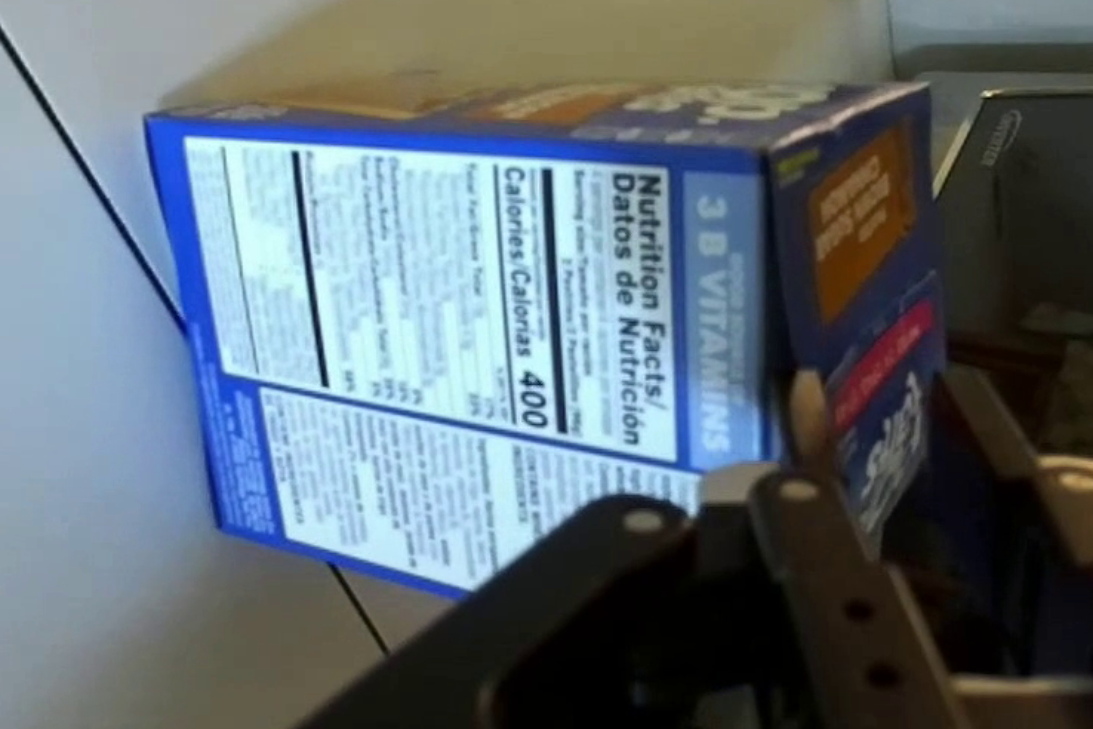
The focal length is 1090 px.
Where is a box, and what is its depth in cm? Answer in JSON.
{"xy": [516, 280], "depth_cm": 18.8}
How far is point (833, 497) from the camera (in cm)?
12.7
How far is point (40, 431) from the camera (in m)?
0.210
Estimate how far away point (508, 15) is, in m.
0.317
